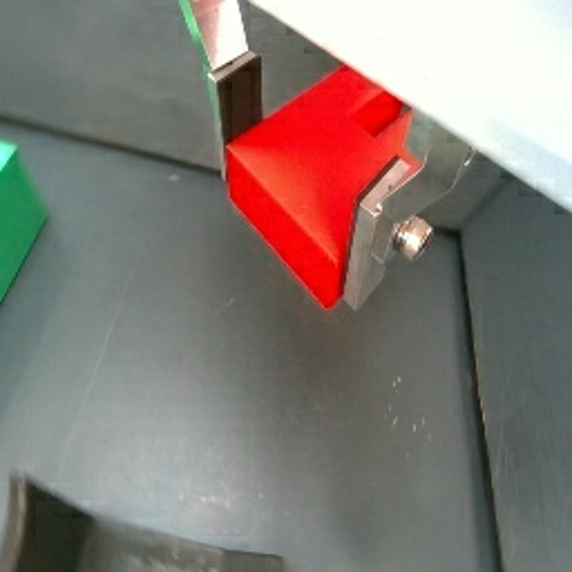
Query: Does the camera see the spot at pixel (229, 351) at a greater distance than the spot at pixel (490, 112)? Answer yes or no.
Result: yes
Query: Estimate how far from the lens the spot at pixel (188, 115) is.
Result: approx. 0.292 metres
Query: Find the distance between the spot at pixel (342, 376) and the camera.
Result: approx. 0.236 metres
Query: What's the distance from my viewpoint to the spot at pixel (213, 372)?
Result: approx. 0.229 metres
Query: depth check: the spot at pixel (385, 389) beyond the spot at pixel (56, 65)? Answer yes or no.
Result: no
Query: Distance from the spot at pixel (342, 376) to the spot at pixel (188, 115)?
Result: approx. 0.202 metres
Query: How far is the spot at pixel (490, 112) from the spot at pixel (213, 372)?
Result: approx. 0.198 metres
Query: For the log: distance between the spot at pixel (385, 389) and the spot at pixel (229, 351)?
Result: approx. 0.107 metres
